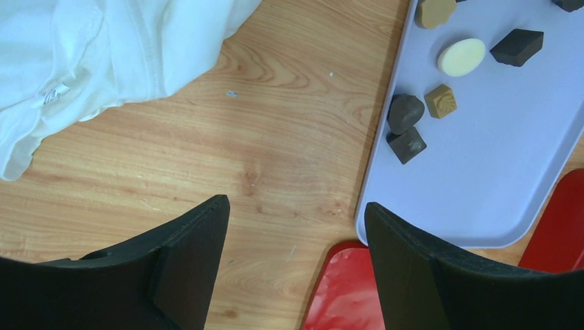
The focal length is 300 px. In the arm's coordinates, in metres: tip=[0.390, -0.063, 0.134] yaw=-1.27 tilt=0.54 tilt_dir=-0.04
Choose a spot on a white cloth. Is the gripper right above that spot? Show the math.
White cloth: pixel (98, 54)
Spot straight below the gripper: (271, 140)
Error right in the picture: about -0.100 m
Error up in the picture: about 0.070 m
Picture right, in the arm's axes = (cos(yaw), sin(yaw)) = (cos(-1.27), sin(-1.27)) = (0.296, -0.955)
Picture up, in the arm's axes = (-sin(yaw), cos(yaw)) = (0.955, 0.296)
Move = error right * picture right + error up * picture up = -0.100 * (0.296, -0.955) + 0.070 * (0.955, 0.296) = (0.037, 0.116) m
Goal = tip + move = (0.390, -0.063) + (0.037, 0.116) = (0.427, 0.053) m
Distance to move = sqrt(0.037^2 + 0.116^2) = 0.122 m
Lined up (within 0.02 m)? 0.122 >= 0.02, so no
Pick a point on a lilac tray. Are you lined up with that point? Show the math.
Lilac tray: pixel (469, 190)
Spot straight below the gripper: (271, 140)
Error right in the picture: about 0.214 m
Error up in the picture: about -0.065 m
Picture right, in the arm's axes = (cos(yaw), sin(yaw)) = (cos(-1.27), sin(-1.27)) = (0.296, -0.955)
Picture up, in the arm's axes = (-sin(yaw), cos(yaw)) = (0.955, 0.296)
Move = error right * picture right + error up * picture up = 0.214 * (0.296, -0.955) + (-0.065) * (0.955, 0.296) = (0.001, -0.224) m
Goal = tip + move = (0.390, -0.063) + (0.001, -0.224) = (0.391, -0.287) m
Distance to move = sqrt(0.001^2 + (-0.224)^2) = 0.224 m
Lined up (within 0.02 m)? 0.224 >= 0.02, so no
